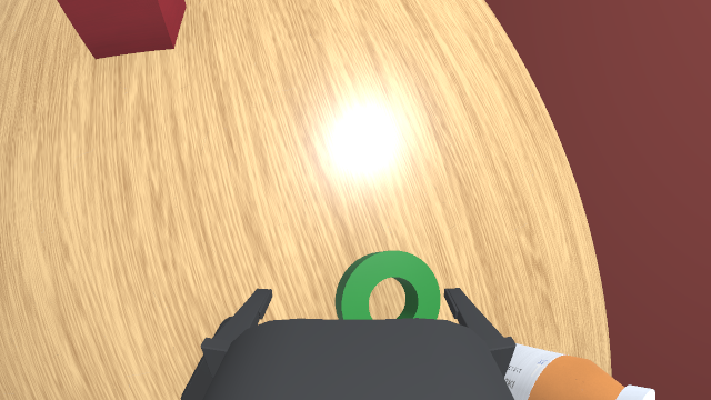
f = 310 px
<question>Ranking the surface at (208,378) and the bottle at (564,378) by distance from the camera, which comes out farther?
1) the bottle at (564,378)
2) the surface at (208,378)</question>
<answer>2</answer>
<question>Ranking the surface at (396,18) and the surface at (618,285) by distance from the camera, which comes out farther?
1) the surface at (396,18)
2) the surface at (618,285)</question>
<answer>2</answer>
<question>Ranking the surface at (443,189) and the surface at (626,283) by distance from the camera, which comes out farther?
1) the surface at (443,189)
2) the surface at (626,283)</question>
<answer>2</answer>
